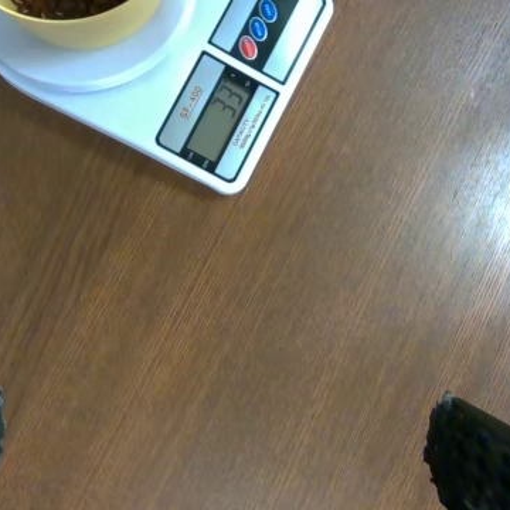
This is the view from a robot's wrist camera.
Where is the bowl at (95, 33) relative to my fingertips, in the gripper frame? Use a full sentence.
Measured from the fingertips in the gripper's own frame, the bowl at (95, 33) lies 0.067 m to the left, 0.071 m up and 0.199 m forward.
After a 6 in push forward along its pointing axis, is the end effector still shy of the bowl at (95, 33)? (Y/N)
Y
